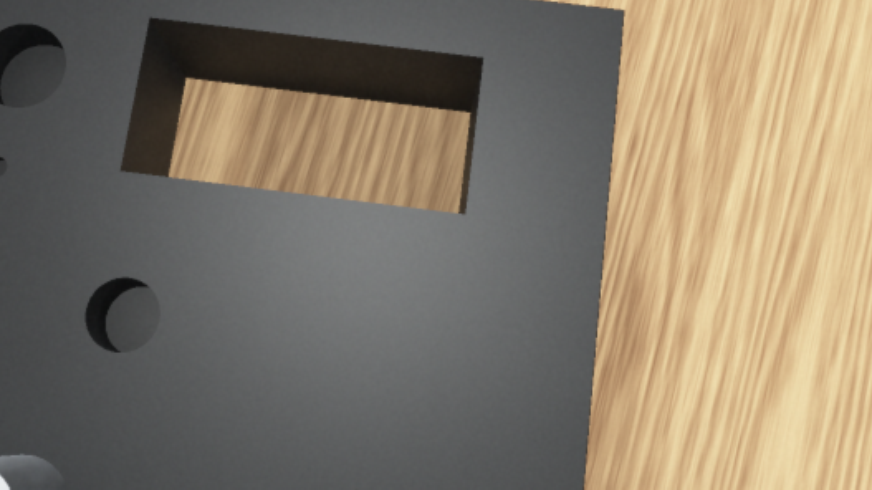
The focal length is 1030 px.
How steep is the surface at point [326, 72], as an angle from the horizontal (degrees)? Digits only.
90

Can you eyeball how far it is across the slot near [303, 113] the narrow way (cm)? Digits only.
5.1

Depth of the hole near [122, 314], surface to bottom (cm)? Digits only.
2.2

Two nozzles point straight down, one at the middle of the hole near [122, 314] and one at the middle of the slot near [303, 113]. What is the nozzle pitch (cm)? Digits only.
8.2

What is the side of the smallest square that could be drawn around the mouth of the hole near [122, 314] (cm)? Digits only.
2.3

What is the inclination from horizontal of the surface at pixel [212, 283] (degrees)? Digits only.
0

